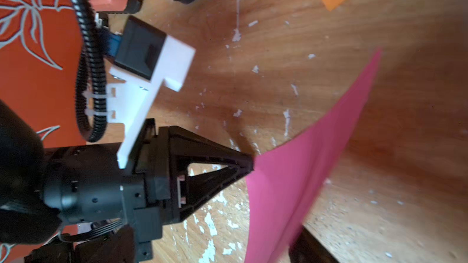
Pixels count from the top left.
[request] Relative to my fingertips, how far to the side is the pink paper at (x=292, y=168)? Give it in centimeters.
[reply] It's 6.6 cm to the right.
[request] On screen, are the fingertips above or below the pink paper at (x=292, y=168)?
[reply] In the photo, the fingertips are below the pink paper at (x=292, y=168).
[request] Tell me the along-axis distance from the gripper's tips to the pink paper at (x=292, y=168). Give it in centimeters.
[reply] The pink paper at (x=292, y=168) is 6.8 cm ahead.
